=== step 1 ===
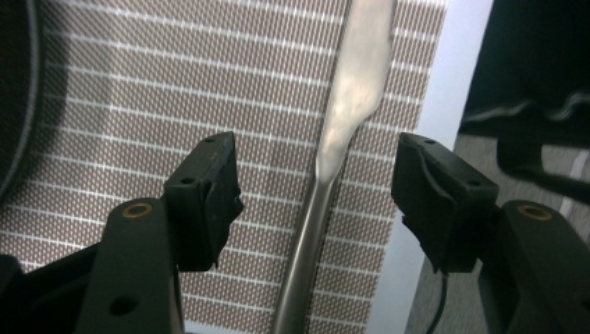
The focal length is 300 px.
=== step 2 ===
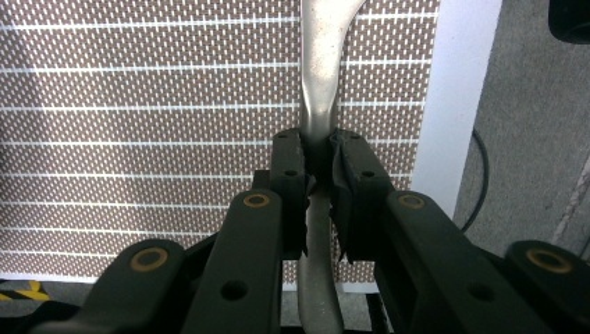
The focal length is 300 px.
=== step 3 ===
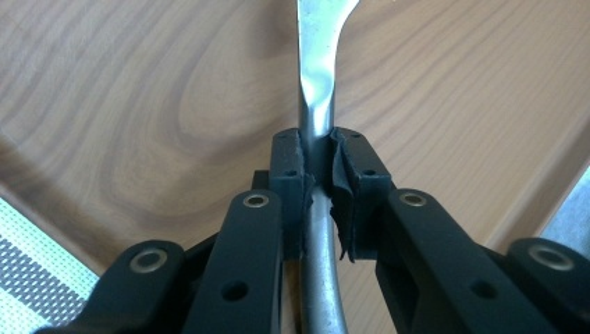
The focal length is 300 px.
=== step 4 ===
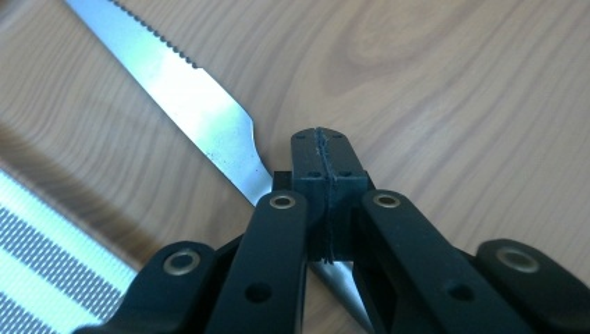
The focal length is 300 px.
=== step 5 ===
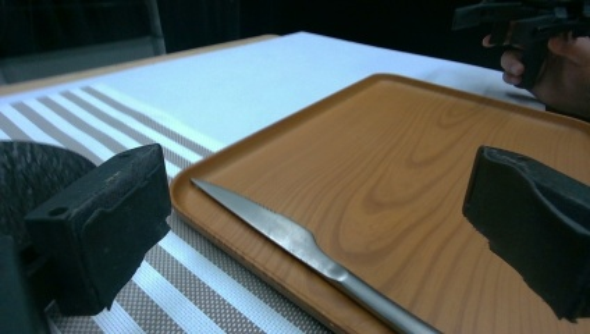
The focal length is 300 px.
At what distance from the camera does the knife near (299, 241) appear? 182 mm.
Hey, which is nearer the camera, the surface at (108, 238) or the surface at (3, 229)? The surface at (108, 238).
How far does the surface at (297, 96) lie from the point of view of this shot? 388 mm.
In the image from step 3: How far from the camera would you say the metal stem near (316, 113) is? 99 mm.
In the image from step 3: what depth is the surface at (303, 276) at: 103 mm.
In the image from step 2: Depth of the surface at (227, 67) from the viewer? 104 mm.
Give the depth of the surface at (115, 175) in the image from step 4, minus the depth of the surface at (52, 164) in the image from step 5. -102 mm.
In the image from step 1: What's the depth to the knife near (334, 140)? 127 mm.
